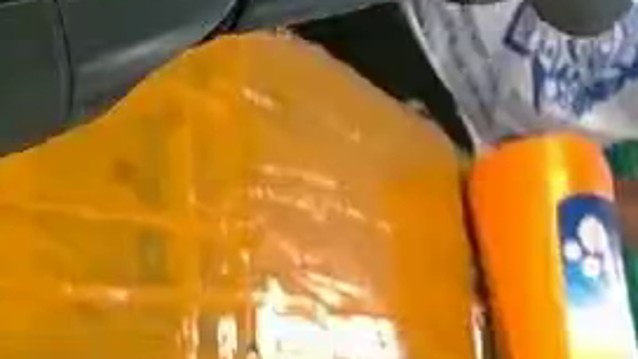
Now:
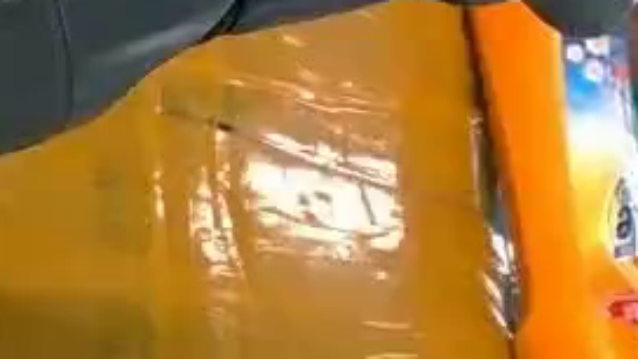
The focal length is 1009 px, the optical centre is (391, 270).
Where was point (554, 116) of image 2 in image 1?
[553, 307]
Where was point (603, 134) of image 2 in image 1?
[601, 329]
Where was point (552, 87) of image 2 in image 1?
[551, 280]
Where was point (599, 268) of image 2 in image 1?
out of view
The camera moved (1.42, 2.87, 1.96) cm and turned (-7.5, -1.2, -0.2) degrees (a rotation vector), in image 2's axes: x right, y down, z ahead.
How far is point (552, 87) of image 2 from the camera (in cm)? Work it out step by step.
Match in image 1: (551, 280)
Lens distortion: small
With the camera's turn undone = (551, 280) rotated by (7.5, 1.2, 0.2) degrees = (574, 148)
Disparity in y = 148 − 87 = 61 px
Pixels from centre = 148 − 270 = -122 px
Depth = (focal length × move down − pixels from centre × move ahead) / disparity = (1009 × 2.87 − (-122) × 1.96) / 61 = (2895.83 − (-239.12)) / 61 = 3134.95 / 61 = 51.4 cm
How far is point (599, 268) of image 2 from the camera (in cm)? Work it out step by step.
Match in image 1: out of view, so can't triangulate
Depth ≈ 49.7 cm
